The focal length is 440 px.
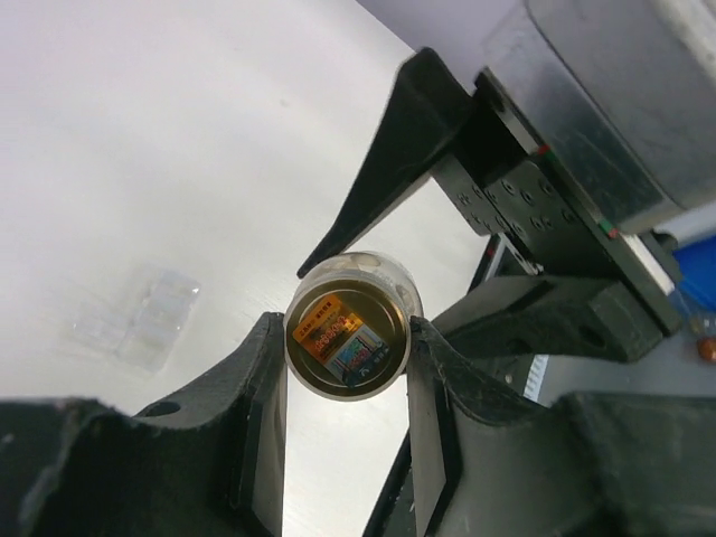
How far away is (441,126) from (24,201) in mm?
420

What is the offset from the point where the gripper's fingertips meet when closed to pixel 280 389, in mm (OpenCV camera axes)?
(-17, 12, -37)

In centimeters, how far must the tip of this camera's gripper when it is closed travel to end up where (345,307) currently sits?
1.8

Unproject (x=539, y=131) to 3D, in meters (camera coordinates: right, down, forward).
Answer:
(0.030, -0.023, 0.073)

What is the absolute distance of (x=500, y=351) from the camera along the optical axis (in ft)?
0.52

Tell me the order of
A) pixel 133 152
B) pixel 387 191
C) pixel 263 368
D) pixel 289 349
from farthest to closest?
pixel 133 152 > pixel 387 191 > pixel 289 349 > pixel 263 368

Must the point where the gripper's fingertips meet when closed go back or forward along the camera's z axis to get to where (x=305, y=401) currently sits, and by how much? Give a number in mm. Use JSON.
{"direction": "forward", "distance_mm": 282}

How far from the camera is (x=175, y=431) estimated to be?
0.05 metres

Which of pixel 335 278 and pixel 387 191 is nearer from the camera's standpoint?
pixel 335 278

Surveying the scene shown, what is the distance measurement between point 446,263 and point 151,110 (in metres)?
0.39

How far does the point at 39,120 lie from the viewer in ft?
1.37

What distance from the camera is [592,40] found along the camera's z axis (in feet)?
0.20

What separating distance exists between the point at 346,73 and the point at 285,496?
0.53 metres

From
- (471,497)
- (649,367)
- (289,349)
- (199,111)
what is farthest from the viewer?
(649,367)

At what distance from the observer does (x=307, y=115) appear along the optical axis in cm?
55.8

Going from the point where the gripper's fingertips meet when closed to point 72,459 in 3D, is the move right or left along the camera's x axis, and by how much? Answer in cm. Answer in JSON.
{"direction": "left", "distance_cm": 2.0}

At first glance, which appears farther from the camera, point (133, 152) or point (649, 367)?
point (649, 367)

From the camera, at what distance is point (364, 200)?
16.4cm

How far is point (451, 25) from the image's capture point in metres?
0.68

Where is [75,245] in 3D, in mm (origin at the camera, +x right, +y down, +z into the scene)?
(-256, -23, 393)

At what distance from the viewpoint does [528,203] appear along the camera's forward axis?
0.13 meters

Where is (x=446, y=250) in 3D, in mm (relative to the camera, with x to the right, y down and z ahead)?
(116, -27, 579)

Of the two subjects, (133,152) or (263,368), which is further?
(133,152)

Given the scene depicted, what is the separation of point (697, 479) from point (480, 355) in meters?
0.14

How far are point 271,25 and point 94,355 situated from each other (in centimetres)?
47.1

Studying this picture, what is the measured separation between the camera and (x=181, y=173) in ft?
1.51

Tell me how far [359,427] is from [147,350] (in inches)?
8.50
